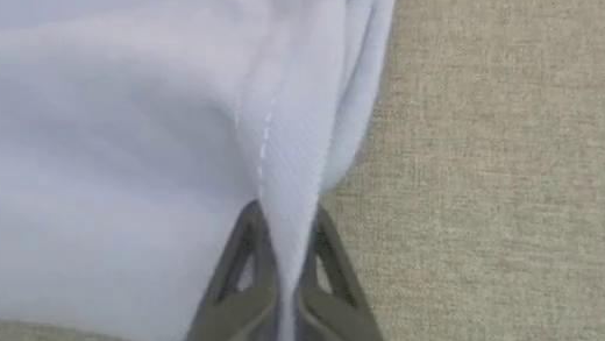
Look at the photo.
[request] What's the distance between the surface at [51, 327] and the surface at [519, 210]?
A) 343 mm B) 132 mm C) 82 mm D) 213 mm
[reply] B
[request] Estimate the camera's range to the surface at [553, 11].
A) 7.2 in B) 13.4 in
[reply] A
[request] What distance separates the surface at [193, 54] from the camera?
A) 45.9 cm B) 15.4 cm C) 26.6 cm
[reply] B
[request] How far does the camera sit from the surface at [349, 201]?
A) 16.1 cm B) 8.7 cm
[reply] A
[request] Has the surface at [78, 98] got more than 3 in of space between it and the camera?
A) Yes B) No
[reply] A
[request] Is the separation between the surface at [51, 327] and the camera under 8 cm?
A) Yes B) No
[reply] B
